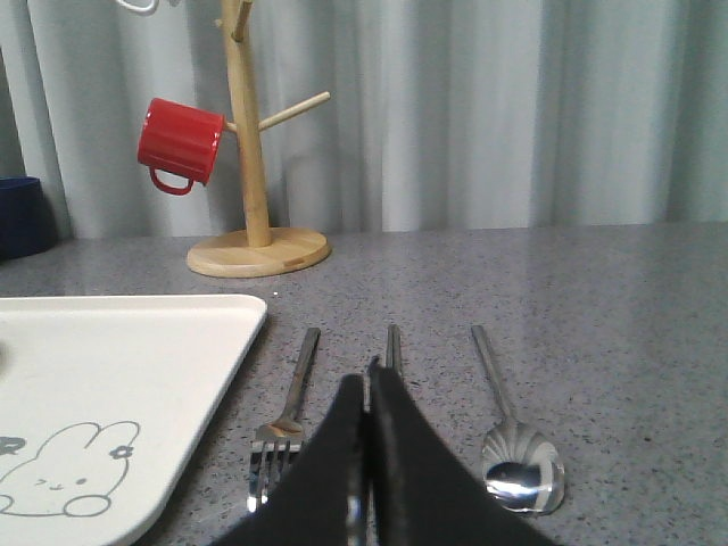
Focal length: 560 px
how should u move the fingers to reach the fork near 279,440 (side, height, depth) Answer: Left by 42 millimeters, down by 101 millimeters, forward by 119 millimeters.
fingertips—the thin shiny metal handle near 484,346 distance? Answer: 277 millimeters.
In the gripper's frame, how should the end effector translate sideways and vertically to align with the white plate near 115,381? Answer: Left by 159 millimeters, down by 126 millimeters.
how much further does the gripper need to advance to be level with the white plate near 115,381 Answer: 207 millimeters.
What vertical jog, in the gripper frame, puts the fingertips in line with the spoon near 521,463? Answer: Down by 107 millimeters.
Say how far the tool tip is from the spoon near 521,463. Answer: 169 millimeters.
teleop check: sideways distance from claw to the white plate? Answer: Left by 159 millimeters.
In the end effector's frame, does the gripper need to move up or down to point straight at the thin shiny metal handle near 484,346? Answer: Down.
